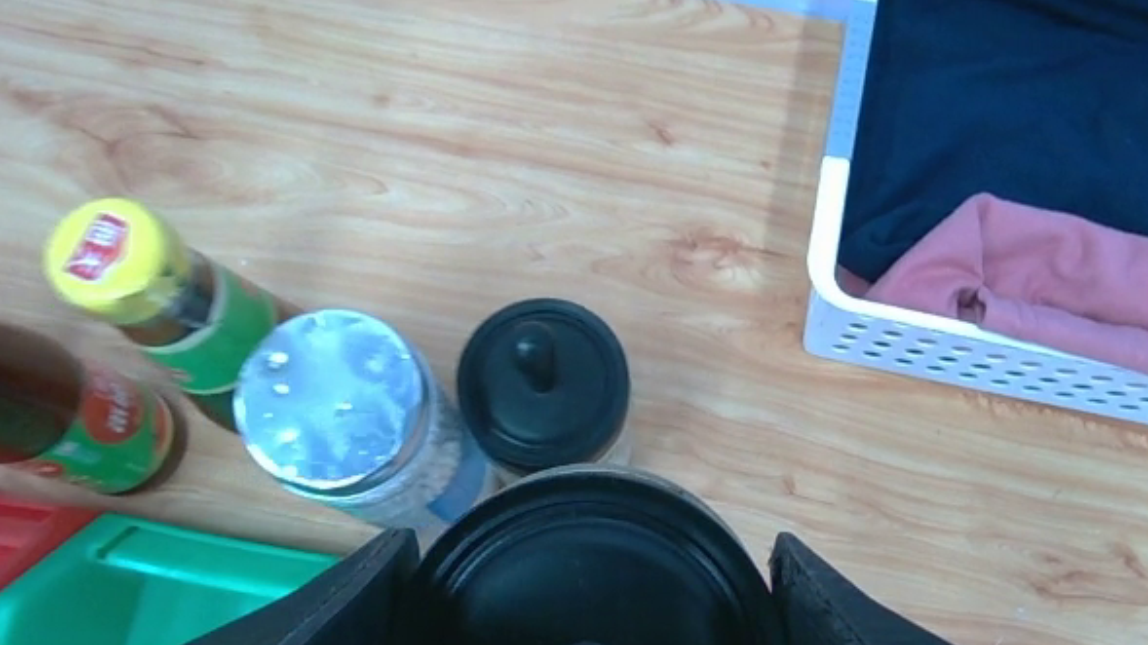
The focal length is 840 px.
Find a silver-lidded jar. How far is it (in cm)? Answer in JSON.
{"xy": [347, 416], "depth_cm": 25.0}
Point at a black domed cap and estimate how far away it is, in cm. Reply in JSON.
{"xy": [587, 638], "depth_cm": 12.2}
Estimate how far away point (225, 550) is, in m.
0.353
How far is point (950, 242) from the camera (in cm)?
33.8
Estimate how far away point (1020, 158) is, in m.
0.369
